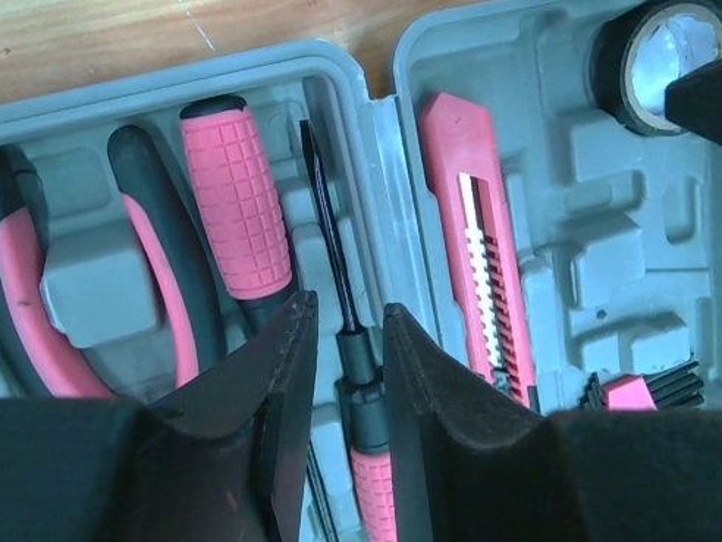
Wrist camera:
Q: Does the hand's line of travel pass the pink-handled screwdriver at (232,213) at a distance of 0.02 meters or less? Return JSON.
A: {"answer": false}
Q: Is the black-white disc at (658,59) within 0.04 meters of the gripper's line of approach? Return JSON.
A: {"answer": false}
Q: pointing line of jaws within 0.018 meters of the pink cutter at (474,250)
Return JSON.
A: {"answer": false}
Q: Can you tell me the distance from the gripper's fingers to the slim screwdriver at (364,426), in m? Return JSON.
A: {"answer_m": 0.054}
